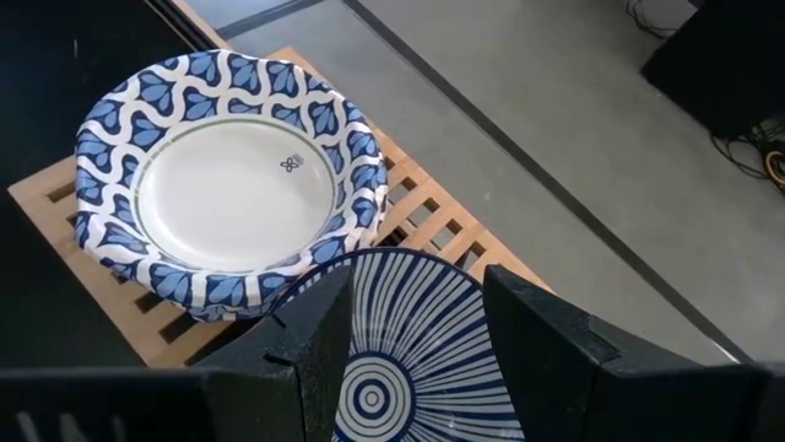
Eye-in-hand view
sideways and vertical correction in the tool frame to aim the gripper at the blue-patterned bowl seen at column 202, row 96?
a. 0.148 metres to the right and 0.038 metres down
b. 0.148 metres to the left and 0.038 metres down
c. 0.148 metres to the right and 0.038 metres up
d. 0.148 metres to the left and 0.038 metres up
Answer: d
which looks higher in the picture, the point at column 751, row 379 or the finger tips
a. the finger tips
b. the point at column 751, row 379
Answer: a
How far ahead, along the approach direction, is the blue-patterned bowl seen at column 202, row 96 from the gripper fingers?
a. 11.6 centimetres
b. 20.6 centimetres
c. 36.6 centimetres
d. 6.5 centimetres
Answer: b
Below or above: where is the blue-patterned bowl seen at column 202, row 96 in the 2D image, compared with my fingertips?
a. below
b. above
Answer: b
